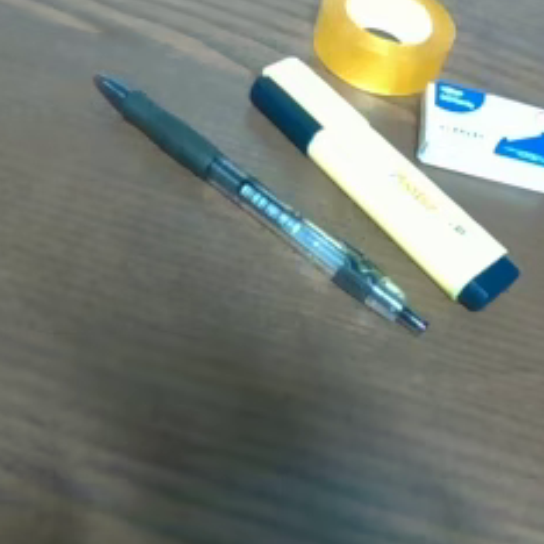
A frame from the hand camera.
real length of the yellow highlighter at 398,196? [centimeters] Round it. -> 11
